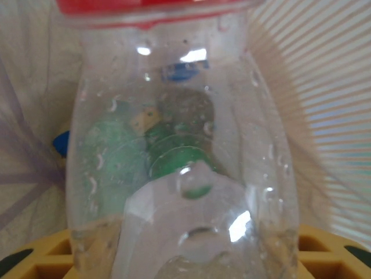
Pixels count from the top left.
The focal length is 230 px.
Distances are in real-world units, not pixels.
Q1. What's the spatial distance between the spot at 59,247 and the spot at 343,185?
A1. 155 mm.

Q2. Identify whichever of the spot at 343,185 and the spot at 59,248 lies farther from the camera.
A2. The spot at 343,185.

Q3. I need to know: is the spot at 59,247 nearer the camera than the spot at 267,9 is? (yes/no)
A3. Yes.

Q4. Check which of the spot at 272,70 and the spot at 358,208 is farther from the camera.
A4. The spot at 272,70.

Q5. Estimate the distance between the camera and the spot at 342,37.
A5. 116 mm.

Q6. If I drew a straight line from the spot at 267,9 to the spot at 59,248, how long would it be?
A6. 165 mm.

